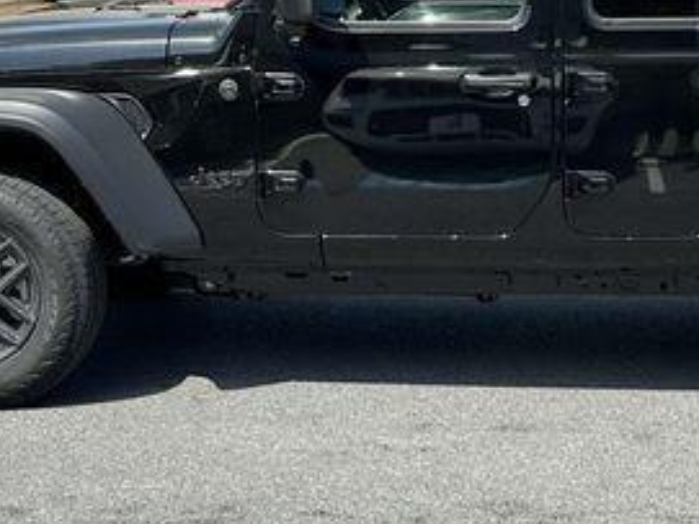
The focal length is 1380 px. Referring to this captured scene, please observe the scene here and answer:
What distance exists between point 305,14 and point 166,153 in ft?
2.42

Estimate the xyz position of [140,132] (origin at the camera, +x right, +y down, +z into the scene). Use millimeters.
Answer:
(-728, -456, 4900)

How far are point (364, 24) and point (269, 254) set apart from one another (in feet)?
2.89

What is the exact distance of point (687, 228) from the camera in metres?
4.63

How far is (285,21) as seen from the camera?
15.5ft

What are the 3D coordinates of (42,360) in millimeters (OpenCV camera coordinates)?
(-1066, 334, 5020)

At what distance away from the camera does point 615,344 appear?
223 inches

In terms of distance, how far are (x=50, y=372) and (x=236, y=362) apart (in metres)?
0.85

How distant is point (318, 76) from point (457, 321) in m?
1.73

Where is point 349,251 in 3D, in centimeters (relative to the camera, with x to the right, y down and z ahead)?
(0, -4, 486)

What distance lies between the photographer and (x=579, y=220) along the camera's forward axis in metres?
4.68

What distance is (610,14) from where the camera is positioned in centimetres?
455

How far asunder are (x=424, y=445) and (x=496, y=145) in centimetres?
103

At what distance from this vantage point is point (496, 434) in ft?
15.5

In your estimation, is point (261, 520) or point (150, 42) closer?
point (261, 520)

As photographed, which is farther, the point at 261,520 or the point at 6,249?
the point at 6,249

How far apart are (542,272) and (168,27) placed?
1.60 meters

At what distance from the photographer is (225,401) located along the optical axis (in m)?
5.18

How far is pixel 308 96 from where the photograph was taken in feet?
15.6

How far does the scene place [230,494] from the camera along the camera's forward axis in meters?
4.32
